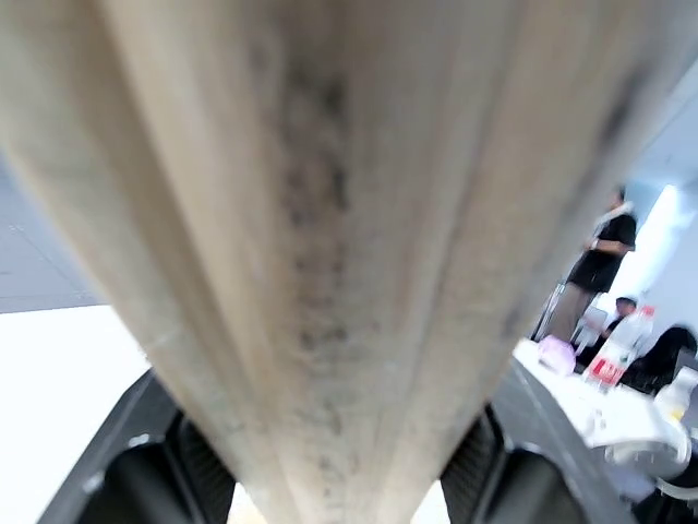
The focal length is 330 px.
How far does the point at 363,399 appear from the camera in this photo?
0.050m

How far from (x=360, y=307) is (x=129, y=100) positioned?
1.19 inches

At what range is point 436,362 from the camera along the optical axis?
4.7 centimetres

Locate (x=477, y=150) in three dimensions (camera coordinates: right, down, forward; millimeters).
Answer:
(12, -12, 31)

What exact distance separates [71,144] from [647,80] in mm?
54

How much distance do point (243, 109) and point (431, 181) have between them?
0.018m

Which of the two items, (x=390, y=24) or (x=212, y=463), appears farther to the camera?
(x=212, y=463)

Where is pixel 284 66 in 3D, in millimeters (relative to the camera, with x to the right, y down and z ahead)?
(-6, -18, 28)

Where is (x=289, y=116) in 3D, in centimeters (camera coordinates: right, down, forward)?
(-0.5, -1.4, 2.9)

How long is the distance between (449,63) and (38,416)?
0.414m

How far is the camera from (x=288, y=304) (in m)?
0.039

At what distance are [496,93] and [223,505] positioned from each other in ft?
0.265

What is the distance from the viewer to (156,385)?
0.061 meters

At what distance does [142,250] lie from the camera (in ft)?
0.122

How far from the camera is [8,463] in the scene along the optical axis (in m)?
0.245

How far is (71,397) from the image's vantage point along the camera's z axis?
32.2 centimetres

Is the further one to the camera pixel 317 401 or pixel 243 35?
pixel 317 401

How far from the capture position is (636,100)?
0.031 m

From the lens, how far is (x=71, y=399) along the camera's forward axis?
1.054 feet

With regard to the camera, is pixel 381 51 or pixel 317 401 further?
pixel 317 401

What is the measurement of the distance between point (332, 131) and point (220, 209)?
14mm
